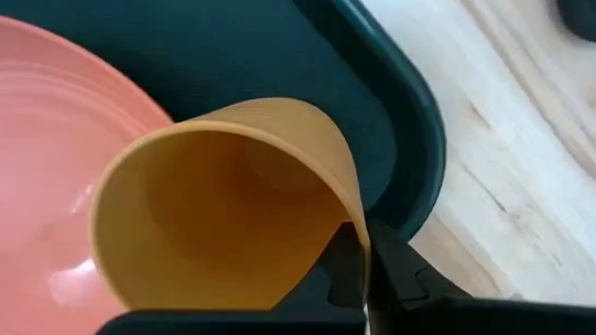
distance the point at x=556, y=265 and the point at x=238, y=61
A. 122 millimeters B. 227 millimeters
B. 227 millimeters
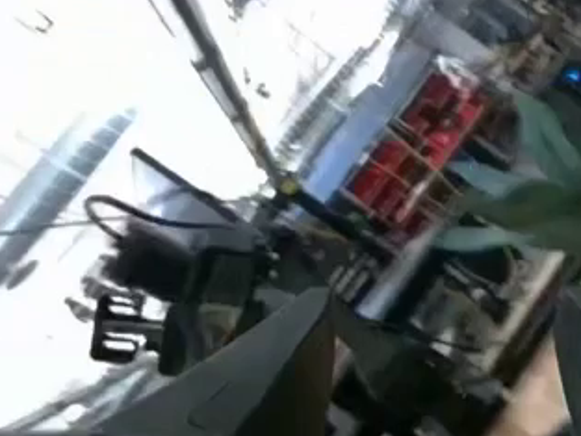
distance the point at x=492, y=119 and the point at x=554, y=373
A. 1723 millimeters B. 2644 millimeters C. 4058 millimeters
C. 4058 millimeters
